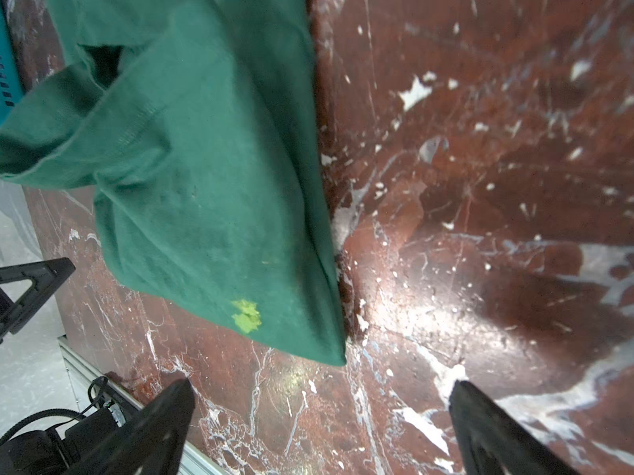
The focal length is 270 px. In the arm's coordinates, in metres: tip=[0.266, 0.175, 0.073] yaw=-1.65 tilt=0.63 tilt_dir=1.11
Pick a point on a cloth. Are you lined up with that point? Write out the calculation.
Cloth: pixel (173, 117)
Where the gripper would land, going straight down: (381, 313)
Offset right in the image ≈ -0.111 m
Offset up in the image ≈ 0.097 m
Image right, in the arm's axes = (cos(yaw), sin(yaw)) = (cos(-1.65), sin(-1.65)) = (-0.079, -0.997)
Image up, in the arm's axes = (-sin(yaw), cos(yaw)) = (0.997, -0.079)
Move = offset right × image right + offset up × image up = -0.111 × (-0.079, -0.997) + 0.097 × (0.997, -0.079) = (0.105, 0.103) m
New position = tip + move = (0.266, 0.175) + (0.105, 0.103) = (0.371, 0.278) m
Length of the move = √(0.105² + 0.103²) = 0.147 m
Lined up (within 0.02 m)? 0.147 ≥ 0.02, so no
